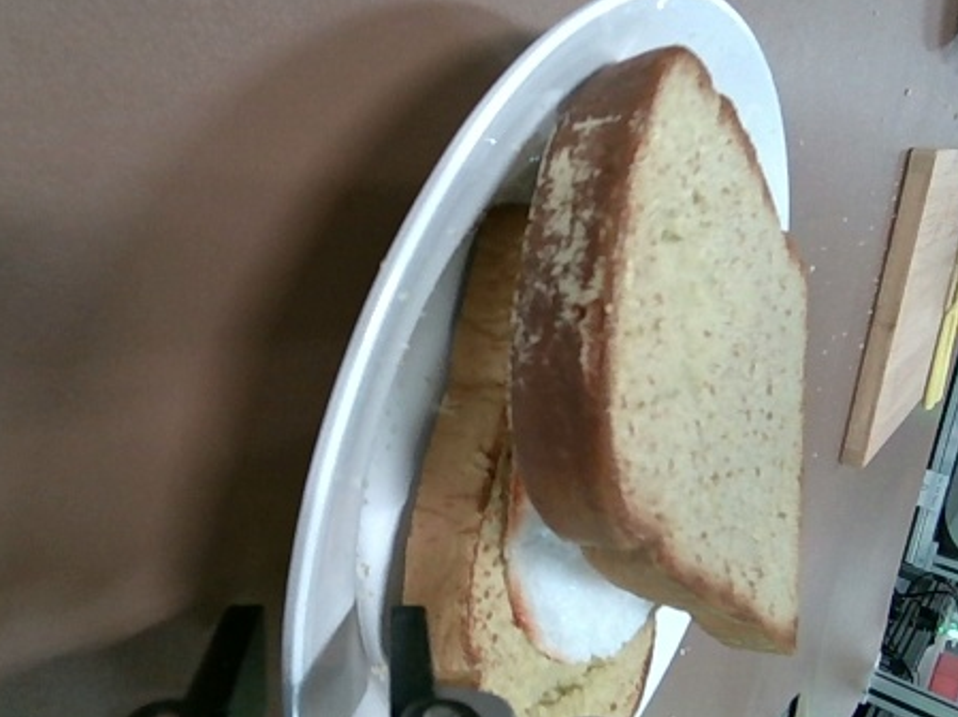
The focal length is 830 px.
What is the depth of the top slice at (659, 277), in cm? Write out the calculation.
True size ≈ 10.5 cm
Endpoints: (651, 597), (666, 49)
Size in pixels = √((666 − 651)² + (597 − 49)²) = 548 px
Depth = focal length × true size ÷ size in pixels = 830 × 10.5 ÷ 548 = 15.9 cm
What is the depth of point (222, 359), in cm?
14.4
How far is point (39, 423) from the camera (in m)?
0.121
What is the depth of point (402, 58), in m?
0.162
